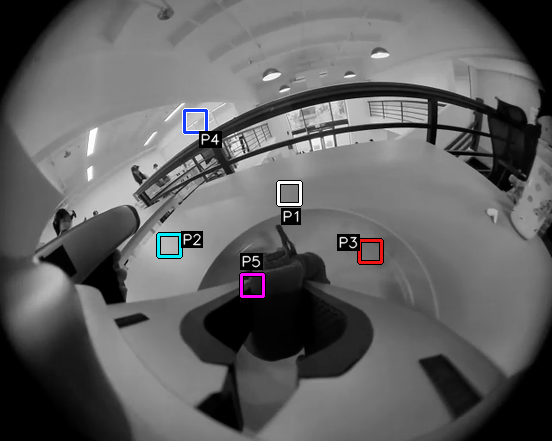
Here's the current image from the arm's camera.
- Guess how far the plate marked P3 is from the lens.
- It's about 0.135 metres away.
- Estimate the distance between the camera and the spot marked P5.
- 0.081 metres or so.
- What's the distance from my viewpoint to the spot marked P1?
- Approximately 0.319 metres.
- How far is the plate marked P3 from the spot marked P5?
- 0.142 metres
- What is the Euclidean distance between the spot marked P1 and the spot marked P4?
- My estimate is 6.365 metres.
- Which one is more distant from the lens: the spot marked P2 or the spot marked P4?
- The spot marked P4 is more distant.
